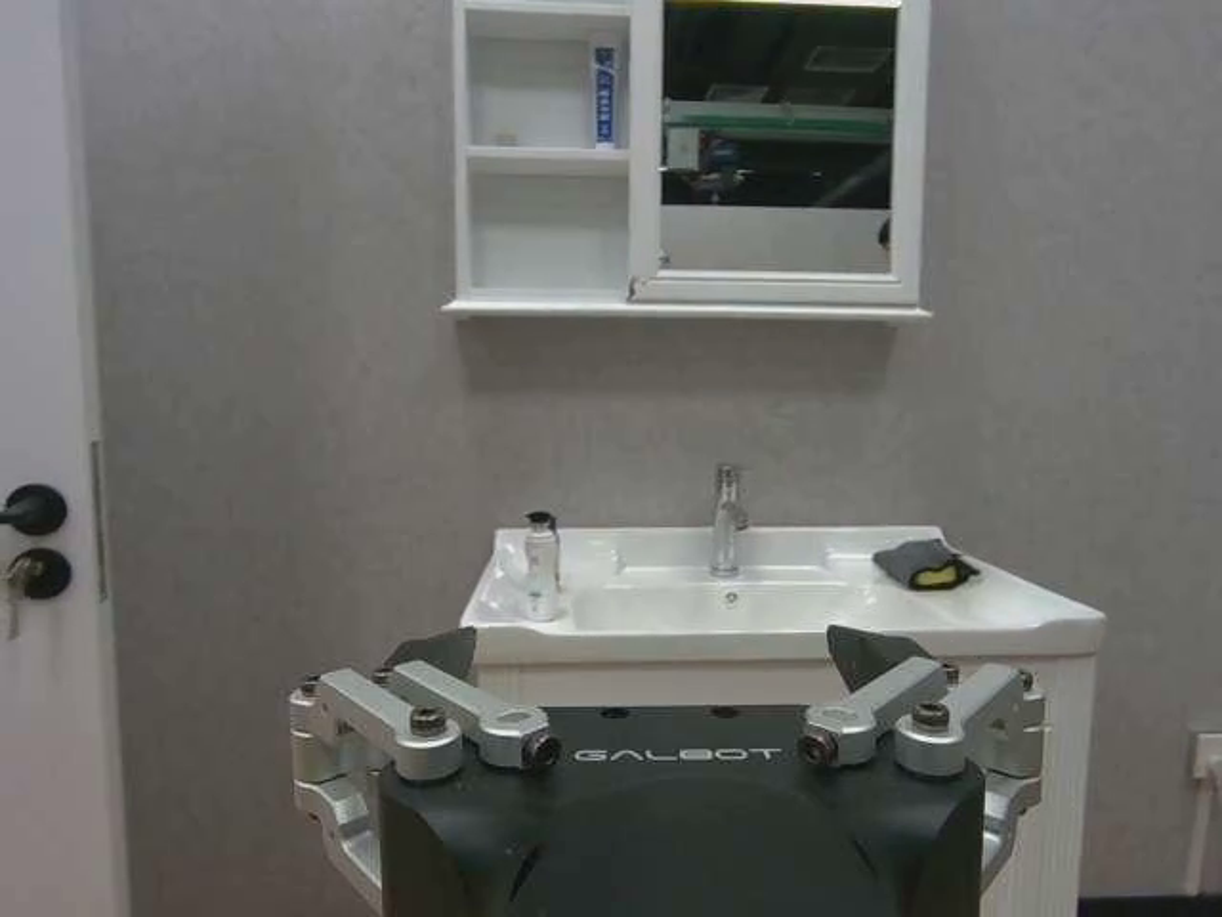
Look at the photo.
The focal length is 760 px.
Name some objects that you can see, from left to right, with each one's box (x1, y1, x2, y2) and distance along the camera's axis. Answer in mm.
1. white door: [0, 0, 128, 917]; 1186 mm
2. black door handle: [0, 483, 69, 537]; 1093 mm
3. key: [2, 556, 42, 642]; 1105 mm
4. white mirror cabinet: [445, 0, 930, 321]; 1208 mm
5. white sink: [462, 527, 1104, 663]; 1209 mm
6. clear soap dispenser bottle: [525, 510, 559, 623]; 993 mm
7. silver faucet: [710, 464, 748, 579]; 1261 mm
8. dark gray cloth: [873, 539, 980, 590]; 1220 mm

